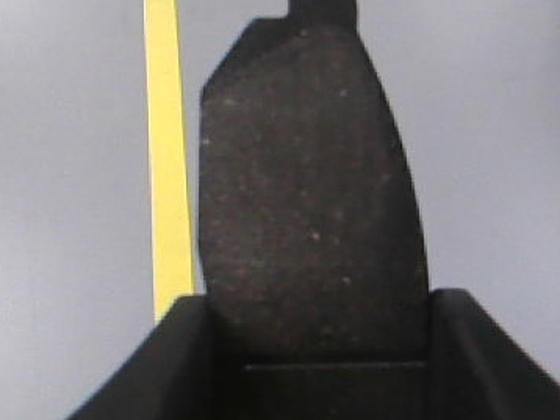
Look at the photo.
The point at (x=351, y=115) vs the point at (x=35, y=391), which is nearer the lens? Reply in plain English.
=> The point at (x=351, y=115) and the point at (x=35, y=391) differ in depth, and the closer of them is the point at (x=351, y=115).
Which is nearest the camera out of the point at (x=130, y=30) and the point at (x=252, y=249)? Reply in plain English.
=> Out of the point at (x=130, y=30) and the point at (x=252, y=249), closest to the camera is the point at (x=252, y=249).
Any idea how far the point at (x=130, y=30) is from the point at (x=35, y=391)? Reply in plain English.
=> In the real scene, the point at (x=130, y=30) and the point at (x=35, y=391) are separated by 0.615 meters, point to point.
From this vantage point, how far off is the point at (x=438, y=130)? Reply in plain English.
=> As far as I can tell, the point at (x=438, y=130) is 1.295 meters from the camera.
Guess how far the point at (x=190, y=85) is from the lens. Reply in plain English.
=> The camera is separated from the point at (x=190, y=85) by 1.293 meters.
Looking at this photo, what's the depth of the point at (x=39, y=249)? Reply in plain English.
=> From where the picture was taken, the point at (x=39, y=249) is about 1.139 meters away.
